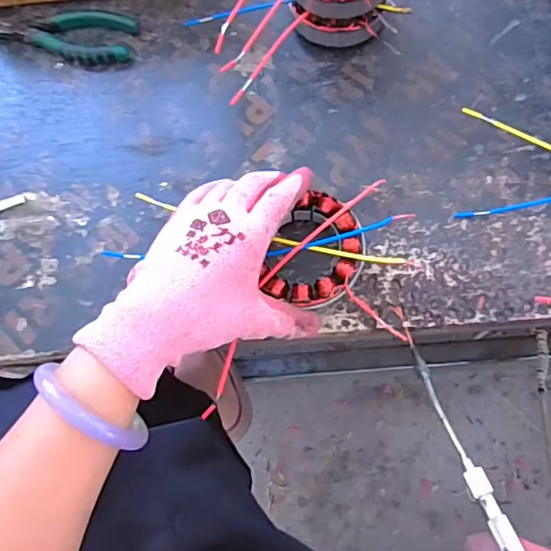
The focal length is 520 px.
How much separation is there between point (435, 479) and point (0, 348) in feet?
2.317

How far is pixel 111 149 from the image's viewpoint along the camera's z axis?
43.1 cm

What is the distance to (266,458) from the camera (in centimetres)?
88.3

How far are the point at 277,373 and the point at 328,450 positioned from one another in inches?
8.36

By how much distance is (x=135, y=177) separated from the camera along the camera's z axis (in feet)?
1.377

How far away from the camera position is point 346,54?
1.435ft

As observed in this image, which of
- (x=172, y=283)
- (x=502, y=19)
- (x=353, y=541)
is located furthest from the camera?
(x=353, y=541)

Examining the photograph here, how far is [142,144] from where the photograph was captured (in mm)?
429

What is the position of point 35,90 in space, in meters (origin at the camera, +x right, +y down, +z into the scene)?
(-0.209, -0.166, 0.449)

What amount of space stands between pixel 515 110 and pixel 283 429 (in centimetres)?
64.6

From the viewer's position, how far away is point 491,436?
843mm

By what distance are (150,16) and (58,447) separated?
374 millimetres

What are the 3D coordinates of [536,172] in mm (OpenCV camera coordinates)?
(207, -83, 392)

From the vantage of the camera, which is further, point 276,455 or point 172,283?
point 276,455

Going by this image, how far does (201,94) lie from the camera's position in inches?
17.29

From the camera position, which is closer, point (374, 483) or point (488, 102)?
point (488, 102)

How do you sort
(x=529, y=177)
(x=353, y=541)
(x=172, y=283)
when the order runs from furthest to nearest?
(x=353, y=541)
(x=529, y=177)
(x=172, y=283)

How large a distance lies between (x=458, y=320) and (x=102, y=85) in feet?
1.163

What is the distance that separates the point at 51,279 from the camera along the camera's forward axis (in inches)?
15.84

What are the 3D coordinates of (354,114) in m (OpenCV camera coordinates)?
(0.067, -0.139, 0.420)

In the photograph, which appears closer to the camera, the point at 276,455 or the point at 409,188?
the point at 409,188

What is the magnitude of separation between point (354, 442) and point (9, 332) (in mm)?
640

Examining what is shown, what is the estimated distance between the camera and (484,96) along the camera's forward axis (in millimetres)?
414
